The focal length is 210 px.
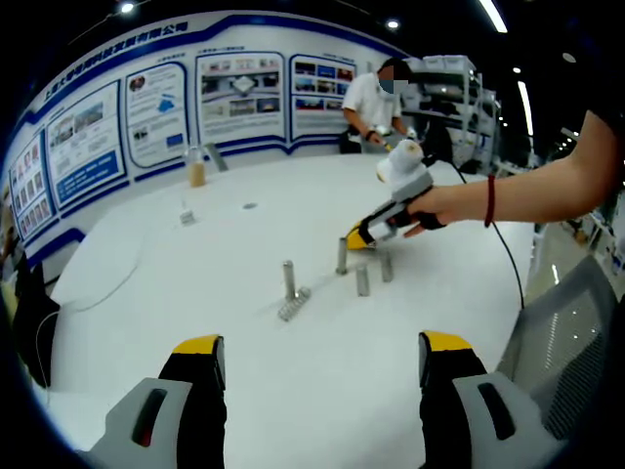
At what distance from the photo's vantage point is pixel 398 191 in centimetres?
26.1

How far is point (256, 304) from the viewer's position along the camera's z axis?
0.827 feet

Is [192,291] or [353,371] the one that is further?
[192,291]

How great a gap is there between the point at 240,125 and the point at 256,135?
8.35 inches

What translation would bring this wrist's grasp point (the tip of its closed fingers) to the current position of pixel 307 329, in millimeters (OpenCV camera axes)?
(-15, 44, 106)

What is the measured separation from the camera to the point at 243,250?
14.08 inches

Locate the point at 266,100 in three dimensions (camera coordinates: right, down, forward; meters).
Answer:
(-0.547, -1.484, 1.798)

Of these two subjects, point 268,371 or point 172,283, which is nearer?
point 268,371

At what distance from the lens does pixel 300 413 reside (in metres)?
0.136

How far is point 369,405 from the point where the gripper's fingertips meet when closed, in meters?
0.106

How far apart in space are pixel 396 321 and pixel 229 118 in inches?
87.75

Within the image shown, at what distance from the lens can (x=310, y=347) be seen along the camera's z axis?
20.1cm

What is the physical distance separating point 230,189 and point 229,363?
63.1cm

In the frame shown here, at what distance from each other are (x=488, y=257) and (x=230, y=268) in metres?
0.498

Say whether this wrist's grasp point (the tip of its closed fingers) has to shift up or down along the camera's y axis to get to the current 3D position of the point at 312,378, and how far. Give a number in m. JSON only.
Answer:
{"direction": "down", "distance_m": 0.076}

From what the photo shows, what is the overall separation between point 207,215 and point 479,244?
67.4 cm

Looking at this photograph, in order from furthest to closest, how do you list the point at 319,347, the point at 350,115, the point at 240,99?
the point at 240,99 > the point at 350,115 > the point at 319,347

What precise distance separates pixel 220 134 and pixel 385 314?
219.2cm

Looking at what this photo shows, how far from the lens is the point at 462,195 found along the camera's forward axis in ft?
0.723

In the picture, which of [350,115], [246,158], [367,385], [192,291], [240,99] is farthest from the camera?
[246,158]

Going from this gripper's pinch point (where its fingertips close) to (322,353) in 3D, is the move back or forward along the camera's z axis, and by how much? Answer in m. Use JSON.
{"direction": "forward", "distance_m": 0.079}

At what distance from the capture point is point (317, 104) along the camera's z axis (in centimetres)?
210.2

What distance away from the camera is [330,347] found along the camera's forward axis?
0.201 meters

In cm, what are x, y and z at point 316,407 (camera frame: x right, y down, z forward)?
(-0.1, 15.2, 14.2)

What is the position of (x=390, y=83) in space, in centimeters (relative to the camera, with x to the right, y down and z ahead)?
(52.0, -111.9, 111.0)

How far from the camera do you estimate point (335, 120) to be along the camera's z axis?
2.337 metres

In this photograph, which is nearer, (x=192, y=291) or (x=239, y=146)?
(x=192, y=291)
